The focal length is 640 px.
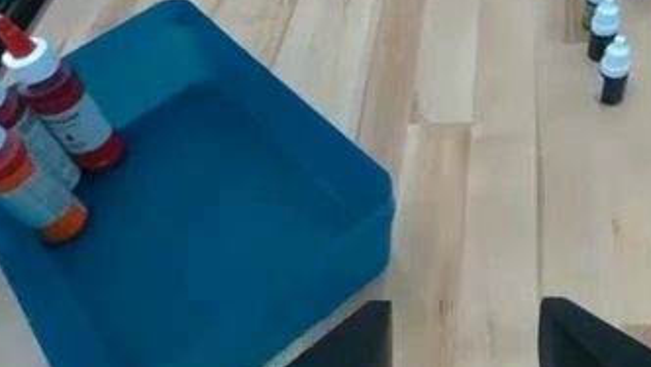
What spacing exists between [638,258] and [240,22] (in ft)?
1.219

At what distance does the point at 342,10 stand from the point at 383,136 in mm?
148

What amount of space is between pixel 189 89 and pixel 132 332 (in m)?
0.202

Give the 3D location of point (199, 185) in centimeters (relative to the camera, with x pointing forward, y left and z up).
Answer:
(44.9, 8.4, -0.2)

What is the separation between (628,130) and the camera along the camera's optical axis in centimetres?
39.7

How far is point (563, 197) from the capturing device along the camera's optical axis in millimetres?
377

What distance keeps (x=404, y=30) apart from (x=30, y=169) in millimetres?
281

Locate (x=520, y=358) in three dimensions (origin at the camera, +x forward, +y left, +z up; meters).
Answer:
(0.322, -0.103, -0.092)

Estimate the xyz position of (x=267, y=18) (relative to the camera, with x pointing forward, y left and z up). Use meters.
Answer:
(0.551, 0.046, 0.137)

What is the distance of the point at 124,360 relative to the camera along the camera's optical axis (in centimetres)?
37.7

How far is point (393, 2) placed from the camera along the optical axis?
53.0cm

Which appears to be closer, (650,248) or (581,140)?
(650,248)

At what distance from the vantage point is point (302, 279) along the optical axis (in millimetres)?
317

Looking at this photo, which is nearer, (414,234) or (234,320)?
(234,320)

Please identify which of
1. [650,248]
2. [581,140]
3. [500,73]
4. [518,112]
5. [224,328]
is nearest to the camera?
[224,328]

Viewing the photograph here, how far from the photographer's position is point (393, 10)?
20.59 inches

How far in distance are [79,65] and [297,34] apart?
164mm

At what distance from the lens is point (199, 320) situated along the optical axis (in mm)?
382

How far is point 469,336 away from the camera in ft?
1.103

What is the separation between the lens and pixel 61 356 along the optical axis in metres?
0.321

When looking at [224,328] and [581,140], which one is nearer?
[224,328]

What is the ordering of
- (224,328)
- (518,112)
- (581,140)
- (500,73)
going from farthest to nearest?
(500,73)
(518,112)
(581,140)
(224,328)

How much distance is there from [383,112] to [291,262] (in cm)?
13.2
